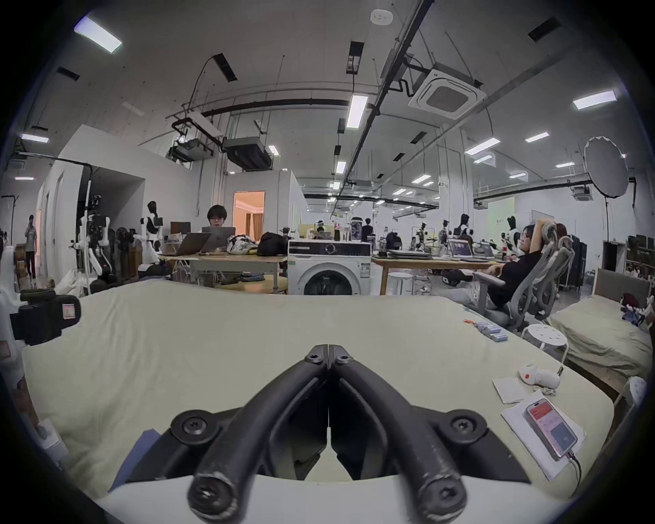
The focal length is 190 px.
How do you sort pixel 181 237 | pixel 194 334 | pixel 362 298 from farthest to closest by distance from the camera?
pixel 181 237
pixel 362 298
pixel 194 334

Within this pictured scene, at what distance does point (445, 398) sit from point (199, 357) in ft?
1.875

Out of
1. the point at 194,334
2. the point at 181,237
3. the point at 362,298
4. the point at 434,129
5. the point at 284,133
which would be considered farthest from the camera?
the point at 284,133

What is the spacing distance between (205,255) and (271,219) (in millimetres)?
5045

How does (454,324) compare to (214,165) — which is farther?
(214,165)

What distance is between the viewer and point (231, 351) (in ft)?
1.448

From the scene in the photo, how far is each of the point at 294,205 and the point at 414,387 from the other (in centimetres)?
708.1

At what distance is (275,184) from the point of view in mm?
5894

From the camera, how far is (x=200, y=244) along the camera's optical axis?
1358 millimetres

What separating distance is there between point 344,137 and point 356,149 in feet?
7.023

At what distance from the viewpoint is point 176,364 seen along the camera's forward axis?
1.080ft

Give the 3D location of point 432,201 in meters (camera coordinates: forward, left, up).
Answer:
(7.567, -4.660, 2.691)

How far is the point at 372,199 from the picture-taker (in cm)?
792.0

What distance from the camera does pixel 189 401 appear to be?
23.8 centimetres

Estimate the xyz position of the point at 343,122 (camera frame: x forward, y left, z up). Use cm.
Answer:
(584.0, -59.2, 505.6)

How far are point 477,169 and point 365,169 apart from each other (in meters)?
5.166

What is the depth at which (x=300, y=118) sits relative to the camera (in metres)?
5.517

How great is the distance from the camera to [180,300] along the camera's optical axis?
75.2 centimetres

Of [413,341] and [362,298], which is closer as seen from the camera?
[413,341]

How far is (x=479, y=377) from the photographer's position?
1.016ft

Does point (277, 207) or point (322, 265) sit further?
point (277, 207)

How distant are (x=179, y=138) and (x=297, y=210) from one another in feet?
16.397

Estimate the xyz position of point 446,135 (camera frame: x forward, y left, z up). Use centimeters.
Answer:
(433.9, -361.0, 386.2)
